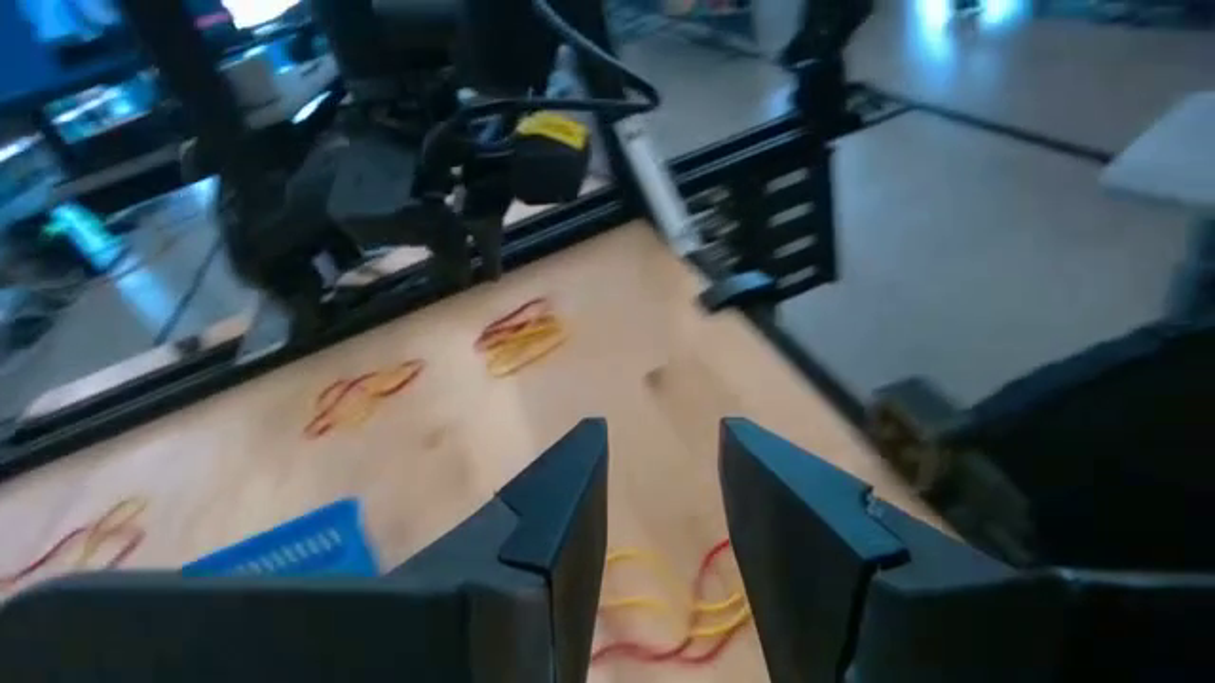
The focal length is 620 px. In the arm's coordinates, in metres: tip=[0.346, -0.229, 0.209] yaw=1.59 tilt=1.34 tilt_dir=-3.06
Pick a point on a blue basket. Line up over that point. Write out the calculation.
Blue basket: pixel (314, 547)
Going straight down, the gripper lands: below the picture
Error right in the picture ≈ -0.237 m
Error up in the picture ≈ 0.156 m
Picture right, in the arm's axes = (cos(yaw), sin(yaw)) = (cos(1.59), sin(1.59)) = (-0.019, 1.000)
Picture up, in the arm's axes = (-sin(yaw), cos(yaw)) = (-1.000, -0.019)
Move = error right × picture right + error up × picture up = -0.237 × (-0.019, 1.000) + 0.156 × (-1.000, -0.019) = (-0.151, -0.240) m
Goal = tip + move = (0.346, -0.229) + (-0.151, -0.240) = (0.195, -0.469) m
Distance to move = √((-0.151)² + (-0.240)²) = 0.284 m
Lined up to begin with (within 0.02 m)? 0.284 ≥ 0.02, so no
